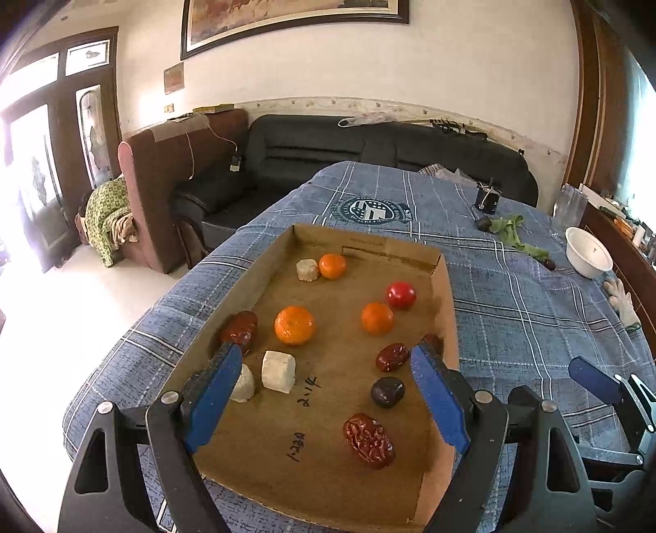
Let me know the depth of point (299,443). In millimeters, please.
approx. 154mm
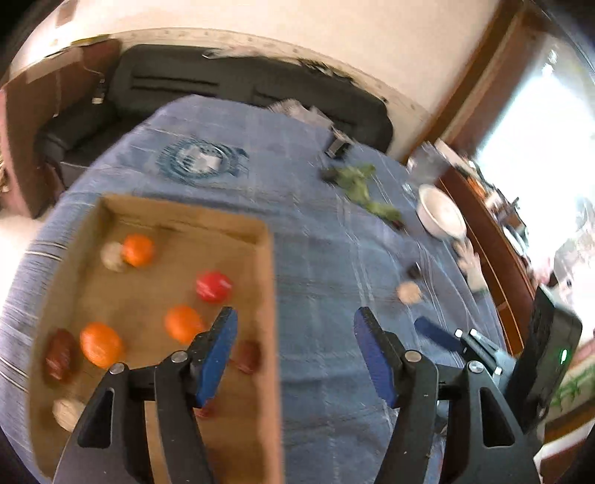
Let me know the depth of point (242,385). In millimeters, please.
approx. 167mm
